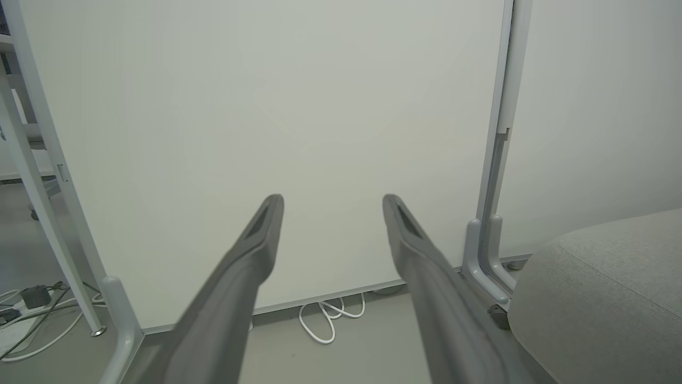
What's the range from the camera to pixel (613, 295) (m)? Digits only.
0.361
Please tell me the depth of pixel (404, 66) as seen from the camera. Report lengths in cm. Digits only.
57.5
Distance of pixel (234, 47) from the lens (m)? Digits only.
0.490
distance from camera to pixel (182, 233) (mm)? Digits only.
577
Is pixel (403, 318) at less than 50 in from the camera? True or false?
true
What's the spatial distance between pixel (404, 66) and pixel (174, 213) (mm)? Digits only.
601
